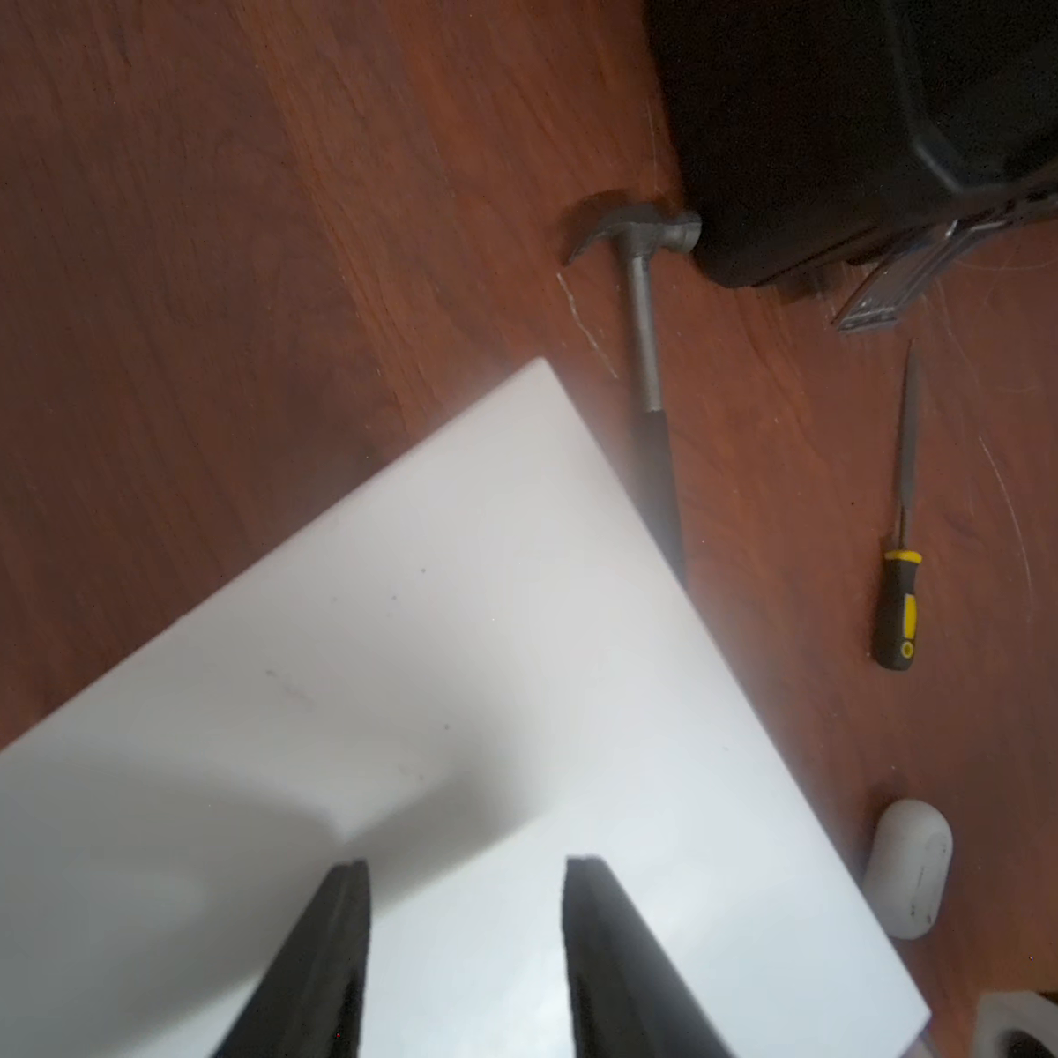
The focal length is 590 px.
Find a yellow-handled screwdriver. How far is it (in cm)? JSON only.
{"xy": [899, 611], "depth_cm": 32.0}
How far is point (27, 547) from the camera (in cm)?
20.2
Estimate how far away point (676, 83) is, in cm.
27.2
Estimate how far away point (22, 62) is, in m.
0.202
